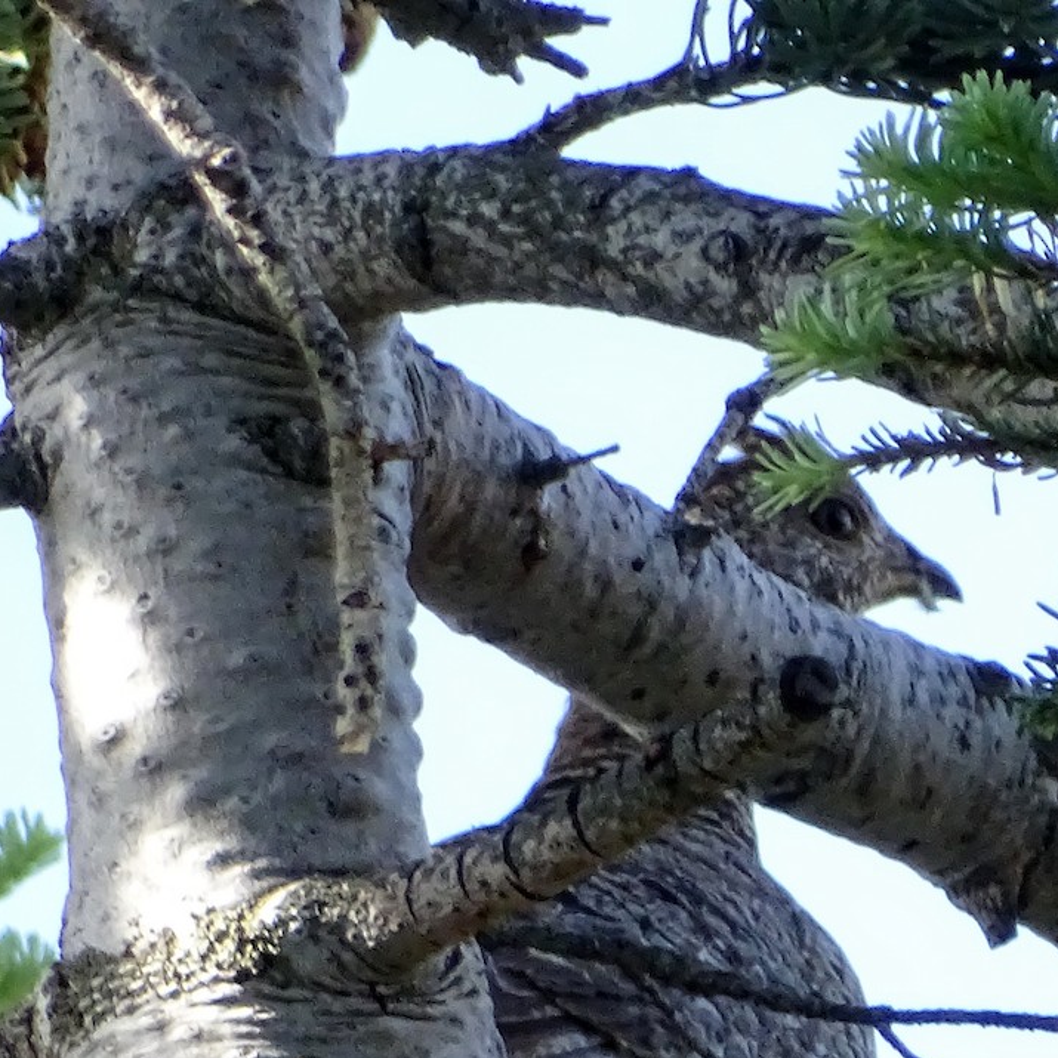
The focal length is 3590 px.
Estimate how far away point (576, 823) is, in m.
0.728
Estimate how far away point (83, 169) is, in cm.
100.2
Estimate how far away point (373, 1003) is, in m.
0.825
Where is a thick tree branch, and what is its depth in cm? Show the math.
Location: (602, 256)
Endpoints: (273, 193), (1039, 314)
Apparent span = sqrt((1039 - 273)**2 + (314 - 193)**2) = 775 px
Physical span ~ 19.2 cm
Depth = focal length * physical span / apparent span = 3590 * 19.2 / 775 = 88.9 cm
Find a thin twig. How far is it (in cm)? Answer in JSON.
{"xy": [782, 996], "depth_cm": 80.6}
